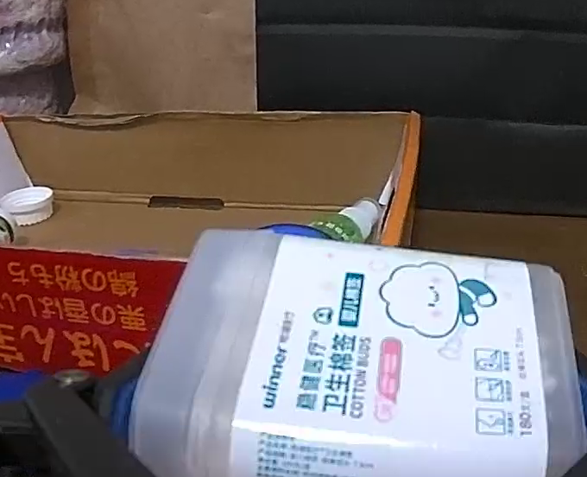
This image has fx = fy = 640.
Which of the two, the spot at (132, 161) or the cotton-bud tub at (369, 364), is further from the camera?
The spot at (132, 161)
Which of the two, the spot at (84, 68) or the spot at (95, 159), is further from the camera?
The spot at (84, 68)
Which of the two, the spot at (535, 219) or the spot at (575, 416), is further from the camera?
The spot at (535, 219)
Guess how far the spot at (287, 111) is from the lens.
Roughly 0.458 meters
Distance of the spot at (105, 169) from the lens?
Roughly 0.481 meters
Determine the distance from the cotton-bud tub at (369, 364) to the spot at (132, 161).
Roughly 0.397 meters
